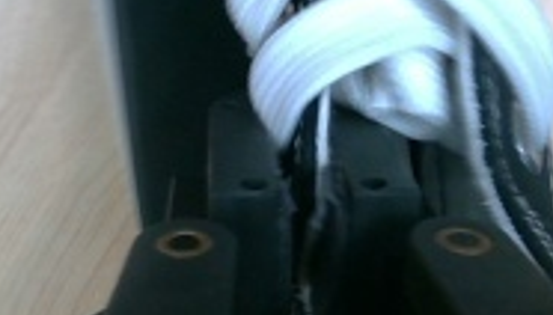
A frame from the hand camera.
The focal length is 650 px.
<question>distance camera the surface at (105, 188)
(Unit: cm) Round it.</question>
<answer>Approx. 15 cm.</answer>
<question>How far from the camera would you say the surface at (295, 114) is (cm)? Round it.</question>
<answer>Approx. 10 cm.</answer>
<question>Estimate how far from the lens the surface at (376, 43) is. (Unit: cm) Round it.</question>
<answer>Approx. 10 cm.</answer>
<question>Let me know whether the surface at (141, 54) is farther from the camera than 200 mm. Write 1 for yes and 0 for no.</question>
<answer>0</answer>
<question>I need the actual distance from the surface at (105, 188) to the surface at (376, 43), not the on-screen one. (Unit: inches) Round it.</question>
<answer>Approx. 3 in.</answer>
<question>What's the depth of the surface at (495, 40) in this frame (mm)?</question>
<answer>Approx. 96 mm.</answer>
